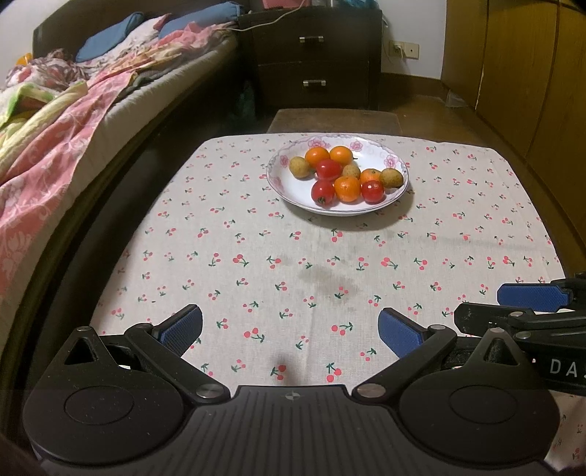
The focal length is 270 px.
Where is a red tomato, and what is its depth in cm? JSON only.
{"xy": [322, 190], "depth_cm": 31.7}
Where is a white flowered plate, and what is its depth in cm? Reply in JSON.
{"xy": [371, 154], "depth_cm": 38.3}
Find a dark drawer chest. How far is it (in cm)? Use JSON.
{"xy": [318, 56], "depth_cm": 89.6}
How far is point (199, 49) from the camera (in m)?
0.584
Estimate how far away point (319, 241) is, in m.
0.307
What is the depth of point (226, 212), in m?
0.348
